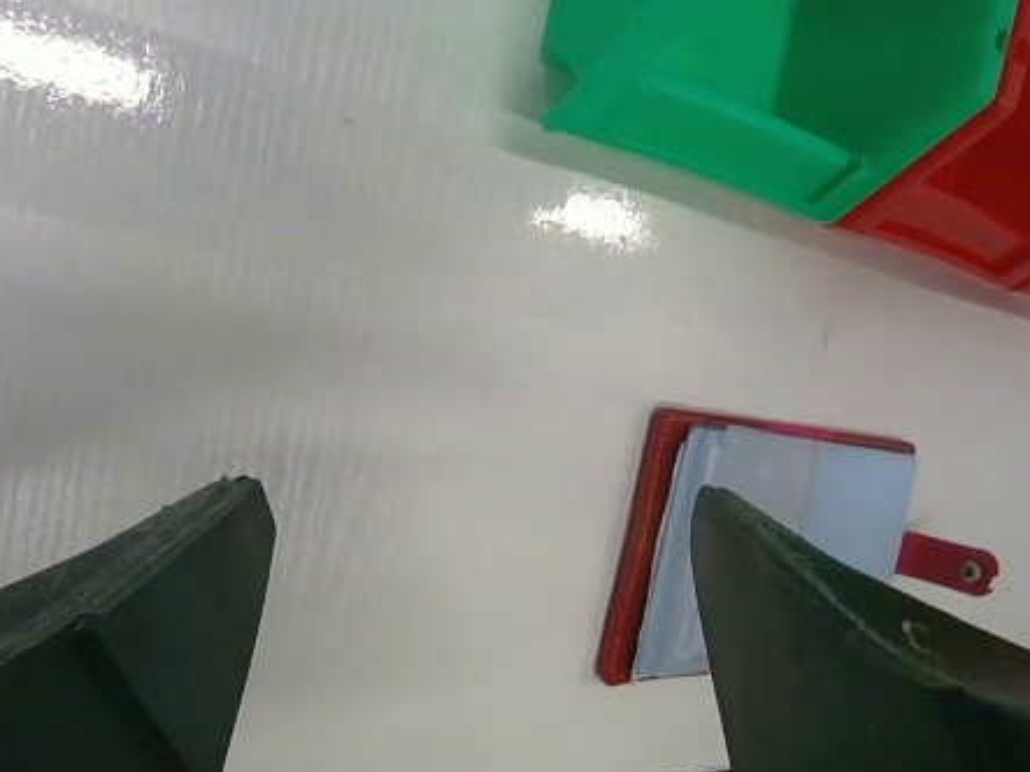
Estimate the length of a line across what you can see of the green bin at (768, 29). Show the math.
True span: about 13.5 cm
Edge pixels: (547, 25), (1010, 25)
Span in pixels = 1010 - 547 = 463 px
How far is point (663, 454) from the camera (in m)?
0.323
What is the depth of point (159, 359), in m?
0.229
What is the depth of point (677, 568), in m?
0.334
